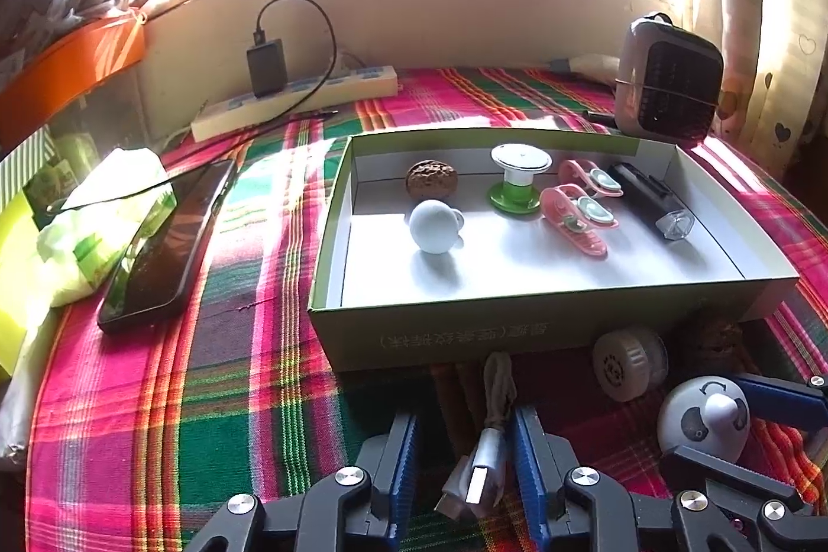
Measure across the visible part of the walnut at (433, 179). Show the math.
Physical span ≈ 2.9 cm
Opposite edges: (405, 181), (457, 179)
Apparent span = √((457 − 405)² + (181 − 179)²) = 52 px
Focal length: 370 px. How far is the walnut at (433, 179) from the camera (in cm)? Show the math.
Distance from the camera = focal length × physical span / apparent span = 370 × 2.9 / 52 = 20.6 cm
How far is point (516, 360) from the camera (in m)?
0.14
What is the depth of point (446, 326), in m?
0.12
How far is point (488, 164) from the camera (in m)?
0.23
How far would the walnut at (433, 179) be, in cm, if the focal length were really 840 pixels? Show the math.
Distance from the camera = focal length × physical span / apparent span = 840 × 2.9 / 52 = 46.8 cm
